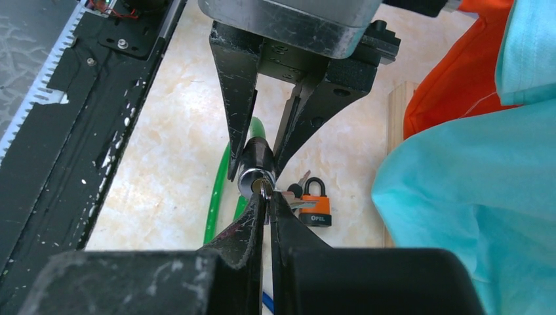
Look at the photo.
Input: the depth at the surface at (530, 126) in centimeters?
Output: 23.1 centimeters
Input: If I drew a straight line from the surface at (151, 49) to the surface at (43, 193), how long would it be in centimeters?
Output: 24.2 centimeters
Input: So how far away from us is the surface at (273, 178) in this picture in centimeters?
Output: 15.8 centimeters
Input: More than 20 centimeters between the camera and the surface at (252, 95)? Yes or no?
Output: No
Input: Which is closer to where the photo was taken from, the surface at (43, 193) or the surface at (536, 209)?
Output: The surface at (536, 209)
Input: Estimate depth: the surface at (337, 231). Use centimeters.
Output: 42.5 centimeters
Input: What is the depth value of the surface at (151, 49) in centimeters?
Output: 42.3 centimeters
